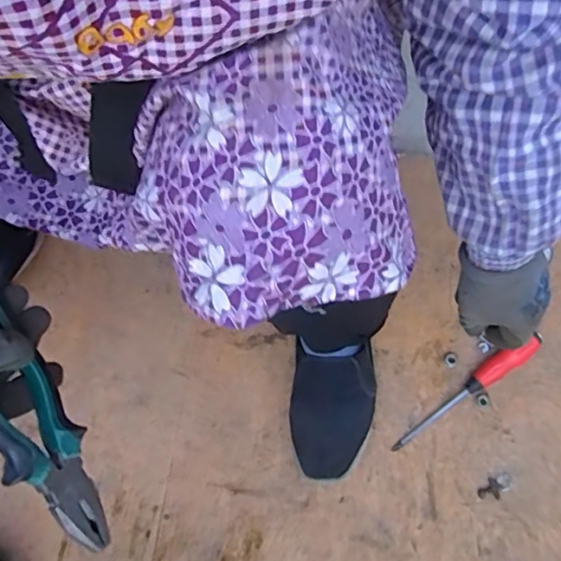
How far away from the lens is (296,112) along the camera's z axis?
9.80 inches

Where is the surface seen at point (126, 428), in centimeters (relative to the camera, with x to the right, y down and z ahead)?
(-19.2, 18.6, 73.3)

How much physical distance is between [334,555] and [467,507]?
0.17m

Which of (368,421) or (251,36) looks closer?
(251,36)

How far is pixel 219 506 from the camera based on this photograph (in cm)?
67.6

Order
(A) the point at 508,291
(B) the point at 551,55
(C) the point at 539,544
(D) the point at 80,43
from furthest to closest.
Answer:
(C) the point at 539,544 > (A) the point at 508,291 > (B) the point at 551,55 > (D) the point at 80,43

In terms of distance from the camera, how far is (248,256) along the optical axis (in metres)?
0.26

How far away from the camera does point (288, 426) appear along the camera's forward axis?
0.70 m

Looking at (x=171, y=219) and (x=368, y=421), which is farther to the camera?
(x=368, y=421)

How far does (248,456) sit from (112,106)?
1.571ft

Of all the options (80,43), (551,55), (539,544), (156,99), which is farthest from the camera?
(539,544)

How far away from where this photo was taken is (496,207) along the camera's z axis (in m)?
0.39

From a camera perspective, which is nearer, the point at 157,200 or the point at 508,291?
the point at 157,200

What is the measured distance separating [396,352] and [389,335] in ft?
0.08

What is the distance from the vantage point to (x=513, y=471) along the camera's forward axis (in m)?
0.66

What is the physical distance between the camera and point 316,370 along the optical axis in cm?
64.3

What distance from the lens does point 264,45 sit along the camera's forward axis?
0.24m

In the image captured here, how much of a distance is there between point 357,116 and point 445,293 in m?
0.50

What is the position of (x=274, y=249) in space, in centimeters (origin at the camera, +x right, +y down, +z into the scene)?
(-0.2, -1.5, 26.0)

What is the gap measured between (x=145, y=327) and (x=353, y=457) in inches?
12.58

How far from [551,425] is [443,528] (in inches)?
7.20

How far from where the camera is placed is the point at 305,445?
64.9 centimetres

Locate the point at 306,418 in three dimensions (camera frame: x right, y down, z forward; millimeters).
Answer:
(32, 159, 650)
